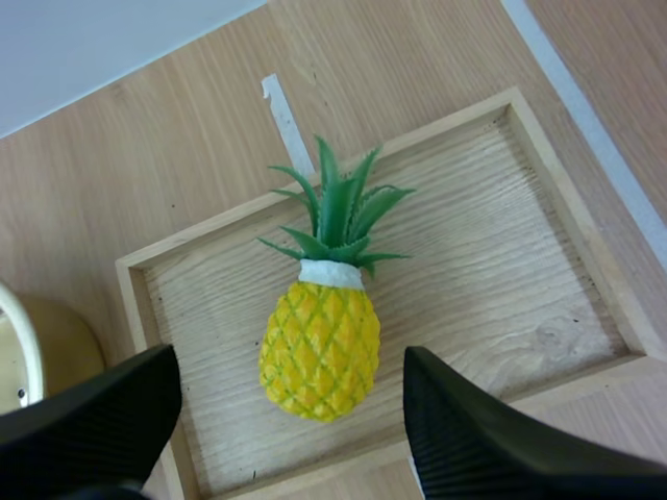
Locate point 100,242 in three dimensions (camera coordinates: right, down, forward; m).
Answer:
(-0.168, -0.008, 0.286)

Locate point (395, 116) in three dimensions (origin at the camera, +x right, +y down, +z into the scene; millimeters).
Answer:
(37, -87, 258)

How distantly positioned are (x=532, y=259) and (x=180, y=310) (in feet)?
0.69

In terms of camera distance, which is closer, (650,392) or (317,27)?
(650,392)

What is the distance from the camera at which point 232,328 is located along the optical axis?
9.69 inches

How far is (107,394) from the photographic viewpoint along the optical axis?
0.08 m

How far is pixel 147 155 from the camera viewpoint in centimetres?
29.0

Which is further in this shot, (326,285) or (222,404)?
(222,404)

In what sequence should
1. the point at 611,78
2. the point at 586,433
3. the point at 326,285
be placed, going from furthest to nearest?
1. the point at 611,78
2. the point at 586,433
3. the point at 326,285

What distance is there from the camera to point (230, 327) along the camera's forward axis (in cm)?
24.6

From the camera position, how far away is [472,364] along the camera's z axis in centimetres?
21.6

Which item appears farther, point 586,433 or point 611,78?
point 611,78

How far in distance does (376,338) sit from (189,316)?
0.415 ft

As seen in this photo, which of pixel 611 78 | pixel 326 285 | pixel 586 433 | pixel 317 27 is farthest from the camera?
pixel 317 27

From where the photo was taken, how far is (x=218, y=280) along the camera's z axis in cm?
25.3

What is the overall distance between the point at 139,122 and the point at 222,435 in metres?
0.23

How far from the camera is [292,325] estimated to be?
0.595 feet

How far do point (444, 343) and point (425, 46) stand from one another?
0.19 meters

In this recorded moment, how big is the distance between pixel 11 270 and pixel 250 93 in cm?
21.9

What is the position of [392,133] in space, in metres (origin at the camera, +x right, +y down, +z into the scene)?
(0.035, -0.076, 0.256)

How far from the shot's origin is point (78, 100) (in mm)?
312

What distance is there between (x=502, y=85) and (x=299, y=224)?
0.15 metres

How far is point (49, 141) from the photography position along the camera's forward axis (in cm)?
31.1
